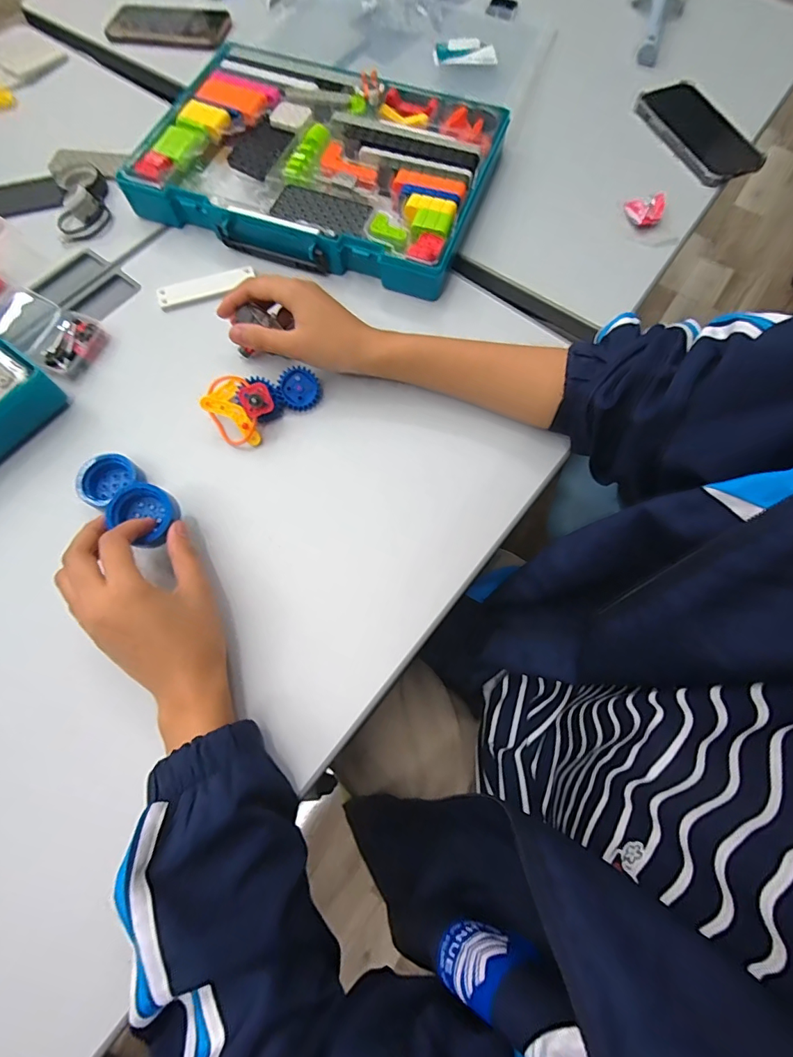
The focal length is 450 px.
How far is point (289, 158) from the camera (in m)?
0.476
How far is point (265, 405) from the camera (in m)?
0.387
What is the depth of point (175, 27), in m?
0.611
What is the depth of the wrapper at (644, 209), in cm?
49.8
